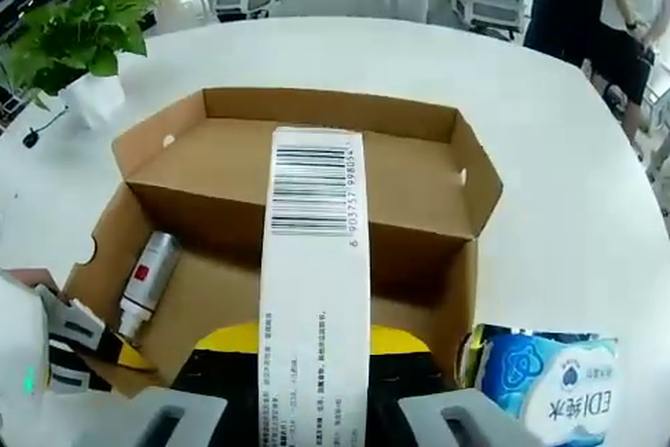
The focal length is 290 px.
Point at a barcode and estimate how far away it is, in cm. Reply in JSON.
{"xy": [310, 204], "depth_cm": 8.5}
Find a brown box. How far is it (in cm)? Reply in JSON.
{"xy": [193, 162], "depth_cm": 26.5}
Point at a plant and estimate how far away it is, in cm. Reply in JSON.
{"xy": [74, 37], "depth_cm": 37.1}
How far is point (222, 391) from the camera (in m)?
0.06
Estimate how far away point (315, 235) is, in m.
0.08
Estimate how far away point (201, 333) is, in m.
0.23
